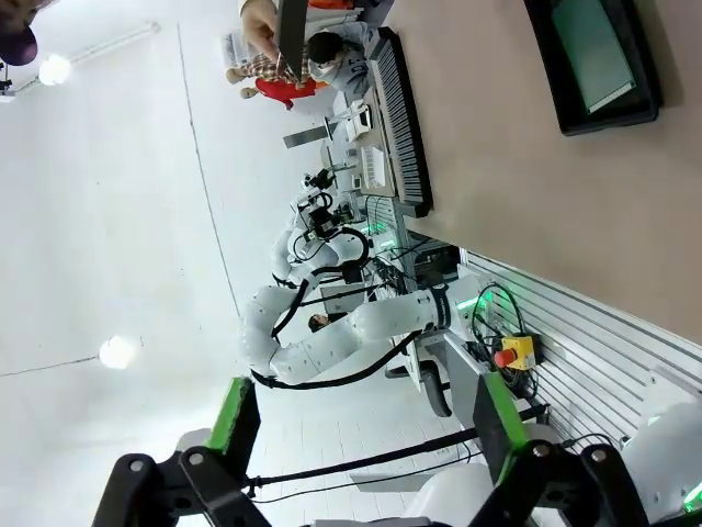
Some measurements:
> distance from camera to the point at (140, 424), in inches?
175 in
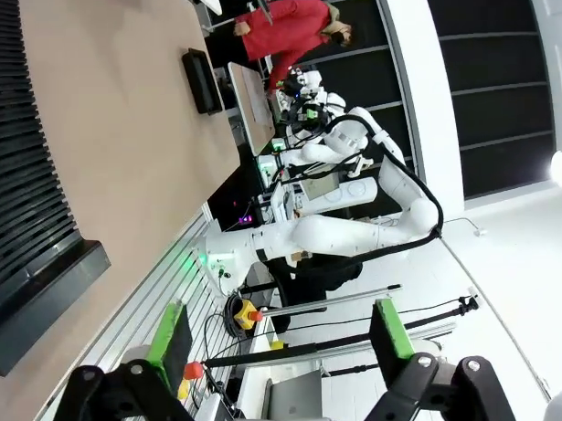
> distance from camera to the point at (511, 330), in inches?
99 in
